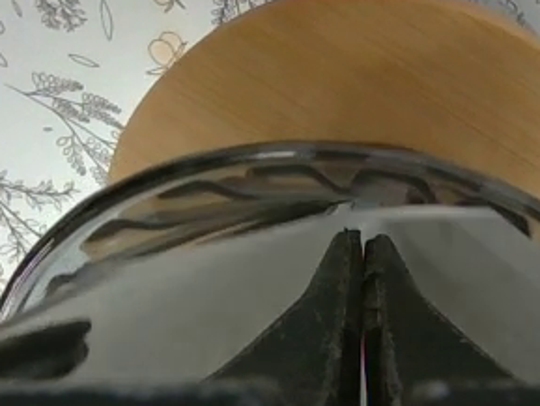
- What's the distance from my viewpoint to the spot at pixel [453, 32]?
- 13.4 centimeters.
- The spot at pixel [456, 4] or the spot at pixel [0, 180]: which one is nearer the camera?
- The spot at pixel [456, 4].
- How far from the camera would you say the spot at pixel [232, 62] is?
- 14.6 centimeters.
